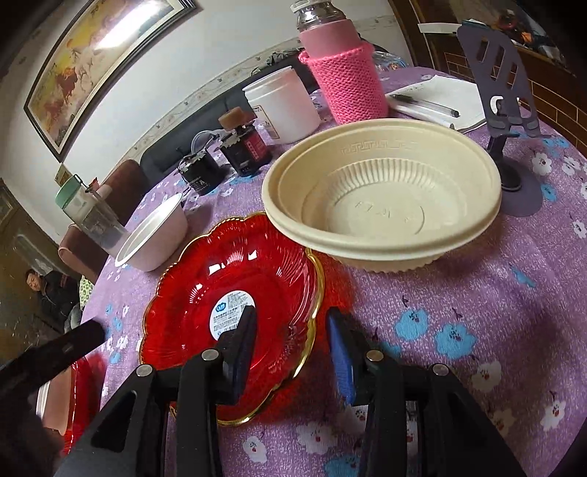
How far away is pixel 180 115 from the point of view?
1287mm

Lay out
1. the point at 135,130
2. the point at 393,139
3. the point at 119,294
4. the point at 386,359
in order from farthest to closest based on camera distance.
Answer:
the point at 135,130, the point at 119,294, the point at 393,139, the point at 386,359

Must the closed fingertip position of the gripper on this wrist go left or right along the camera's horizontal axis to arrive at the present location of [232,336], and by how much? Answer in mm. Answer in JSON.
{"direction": "left", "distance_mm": 26}

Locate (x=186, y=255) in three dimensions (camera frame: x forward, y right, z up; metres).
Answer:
(0.196, -0.098, -0.003)

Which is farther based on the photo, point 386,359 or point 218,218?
point 218,218

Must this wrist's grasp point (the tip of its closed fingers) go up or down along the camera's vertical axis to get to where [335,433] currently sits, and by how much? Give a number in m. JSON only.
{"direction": "down", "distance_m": 0.055}

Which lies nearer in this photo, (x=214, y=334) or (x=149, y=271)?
(x=214, y=334)

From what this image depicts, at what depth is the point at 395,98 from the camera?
0.824 feet

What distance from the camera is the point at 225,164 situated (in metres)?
0.36

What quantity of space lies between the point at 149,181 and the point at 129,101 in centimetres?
72.0

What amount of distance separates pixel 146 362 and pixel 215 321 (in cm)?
7.0

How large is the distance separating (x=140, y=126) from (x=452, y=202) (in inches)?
78.26

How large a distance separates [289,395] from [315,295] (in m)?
0.06

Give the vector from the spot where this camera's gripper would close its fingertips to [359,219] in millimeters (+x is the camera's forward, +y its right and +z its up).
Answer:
(29, 50, 61)

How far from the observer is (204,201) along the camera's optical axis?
0.31m

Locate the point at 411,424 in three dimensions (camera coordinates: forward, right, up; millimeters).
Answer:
(71, 57, -81)

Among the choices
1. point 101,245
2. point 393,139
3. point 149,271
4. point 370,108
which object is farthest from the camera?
point 101,245

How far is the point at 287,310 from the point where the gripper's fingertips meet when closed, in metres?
0.01

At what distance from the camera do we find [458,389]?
0.05 metres

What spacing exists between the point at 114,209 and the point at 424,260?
171.7 centimetres

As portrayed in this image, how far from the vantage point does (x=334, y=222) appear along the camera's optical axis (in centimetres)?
16.6

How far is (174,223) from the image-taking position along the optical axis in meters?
0.24

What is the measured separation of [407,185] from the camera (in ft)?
0.52

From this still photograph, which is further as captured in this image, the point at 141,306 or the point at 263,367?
the point at 141,306

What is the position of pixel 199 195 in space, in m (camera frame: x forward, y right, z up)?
(0.347, -0.152, 0.096)

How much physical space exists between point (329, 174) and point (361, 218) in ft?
0.15

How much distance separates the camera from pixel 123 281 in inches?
12.11
